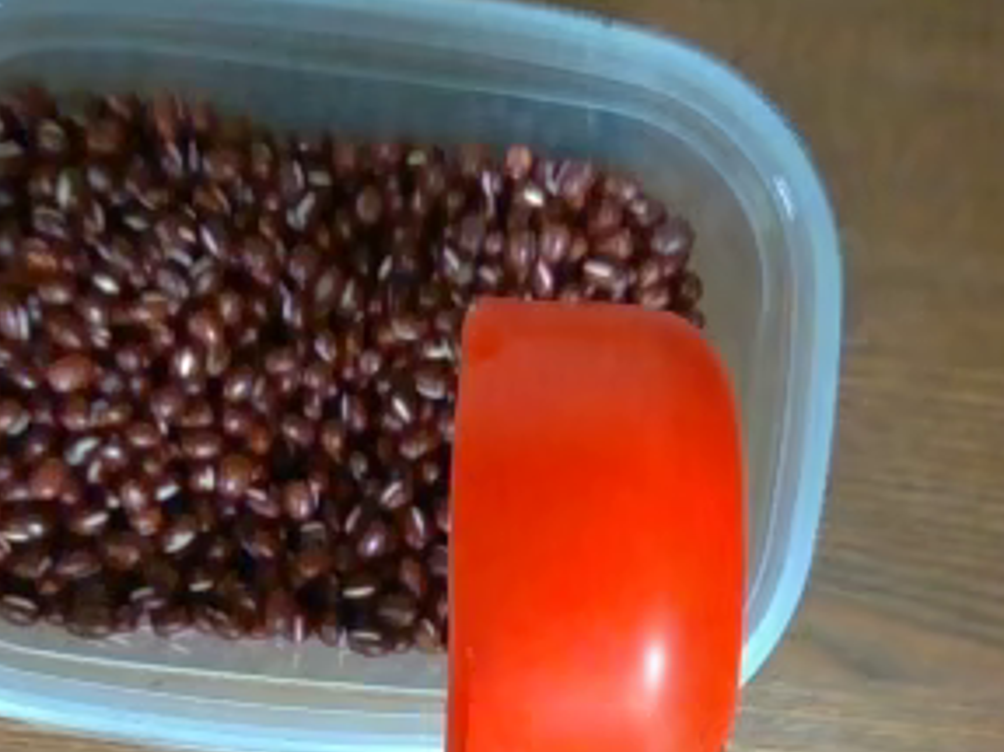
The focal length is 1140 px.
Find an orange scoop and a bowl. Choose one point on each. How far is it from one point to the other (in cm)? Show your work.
Orange scoop: pixel (596, 438), depth ~ 10.0 cm
Bowl: pixel (309, 47), depth ~ 17.6 cm
Gap across the image ~ 7.7 cm
Depth gap = 17.6 - 10.0 = 7.6 cm
Total distance = sqrt(gap across the image**2 + depth gap**2) = sqrt(7.7**2 + 7.6**2) = 10.8 cm
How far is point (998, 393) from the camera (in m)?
0.26
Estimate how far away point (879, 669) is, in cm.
26.0
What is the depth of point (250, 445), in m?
0.21
